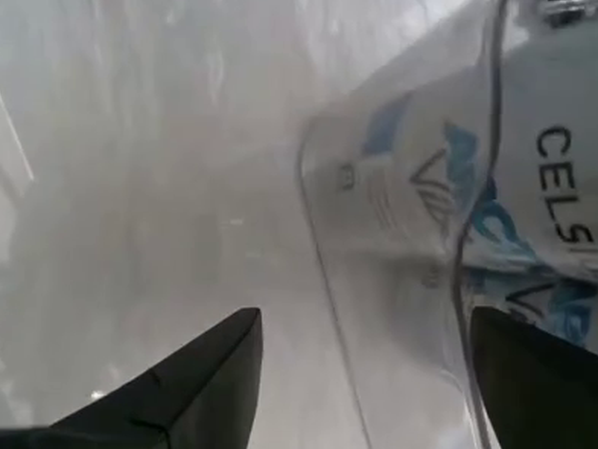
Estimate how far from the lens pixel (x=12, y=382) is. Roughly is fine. Roughly 15 centimeters
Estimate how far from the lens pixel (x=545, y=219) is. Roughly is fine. Roughly 9 centimeters
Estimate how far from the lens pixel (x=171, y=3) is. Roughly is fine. Roughly 17 centimeters
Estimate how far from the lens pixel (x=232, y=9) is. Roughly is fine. Roughly 17 centimeters
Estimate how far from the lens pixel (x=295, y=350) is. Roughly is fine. Roughly 19 centimeters
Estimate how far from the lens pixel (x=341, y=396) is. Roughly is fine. Roughly 19 centimeters
